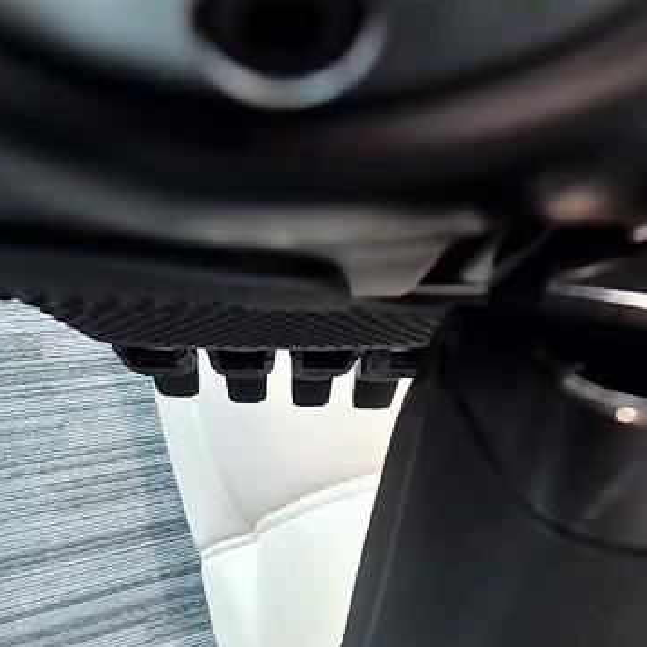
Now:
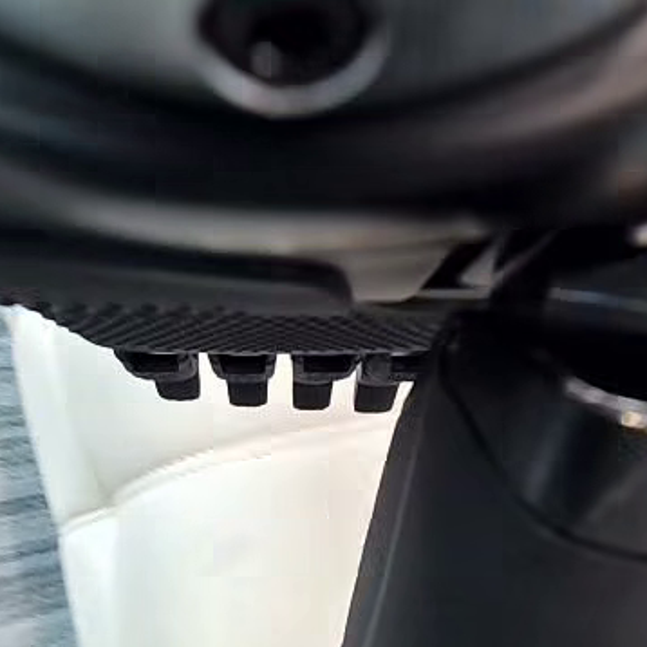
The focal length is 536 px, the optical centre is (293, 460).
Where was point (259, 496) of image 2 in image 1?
hidden
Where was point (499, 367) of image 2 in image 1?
on the gripper
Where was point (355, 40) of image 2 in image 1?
on the gripper
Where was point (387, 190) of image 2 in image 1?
on the gripper
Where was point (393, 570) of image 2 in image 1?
on the gripper
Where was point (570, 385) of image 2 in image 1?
on the gripper
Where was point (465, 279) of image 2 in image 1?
on the gripper
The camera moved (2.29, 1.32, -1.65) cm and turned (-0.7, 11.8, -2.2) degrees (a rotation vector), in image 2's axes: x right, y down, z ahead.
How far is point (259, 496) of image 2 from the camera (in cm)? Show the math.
In image 1: hidden, so can't triangulate
Depth ≈ 30.6 cm
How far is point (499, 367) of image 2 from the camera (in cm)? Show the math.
In image 1: it moves with the camera, so can't triangulate
Depth ≈ 5.0 cm
